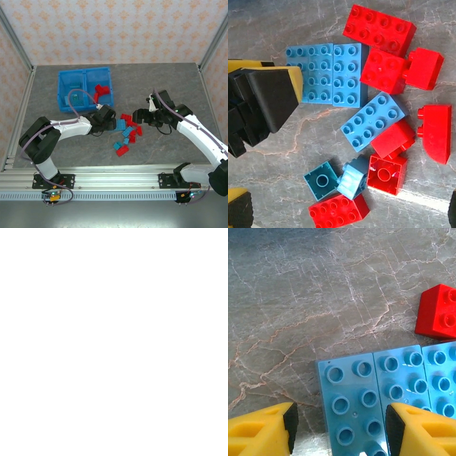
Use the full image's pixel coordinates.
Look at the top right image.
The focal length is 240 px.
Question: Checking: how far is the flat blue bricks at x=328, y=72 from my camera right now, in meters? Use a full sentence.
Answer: The depth of the flat blue bricks at x=328, y=72 is 0.256 meters.

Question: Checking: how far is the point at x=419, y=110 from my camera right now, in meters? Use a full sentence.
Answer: The depth of the point at x=419, y=110 is 0.205 meters.

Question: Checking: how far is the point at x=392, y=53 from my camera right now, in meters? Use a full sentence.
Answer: The depth of the point at x=392, y=53 is 0.221 meters.

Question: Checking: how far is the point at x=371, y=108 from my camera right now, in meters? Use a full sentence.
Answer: The depth of the point at x=371, y=108 is 0.230 meters.

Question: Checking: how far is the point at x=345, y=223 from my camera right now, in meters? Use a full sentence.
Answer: The depth of the point at x=345, y=223 is 0.263 meters.

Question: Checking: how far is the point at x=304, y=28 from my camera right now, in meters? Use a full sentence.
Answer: The depth of the point at x=304, y=28 is 0.289 meters.

